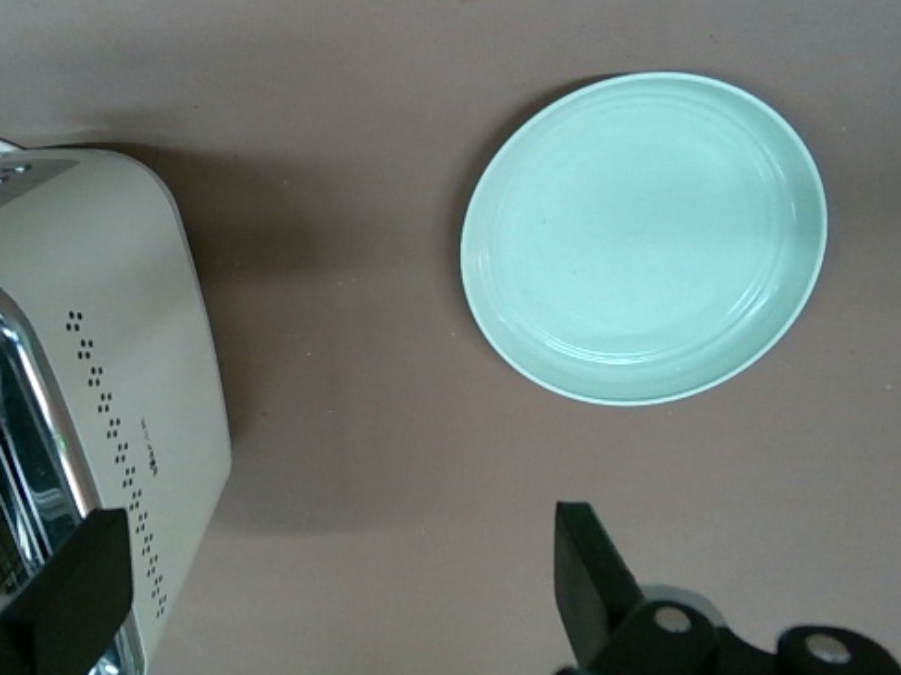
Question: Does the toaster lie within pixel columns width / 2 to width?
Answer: No.

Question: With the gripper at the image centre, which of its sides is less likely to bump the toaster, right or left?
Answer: Right.

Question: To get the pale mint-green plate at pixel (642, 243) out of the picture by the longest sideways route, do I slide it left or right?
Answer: Left.

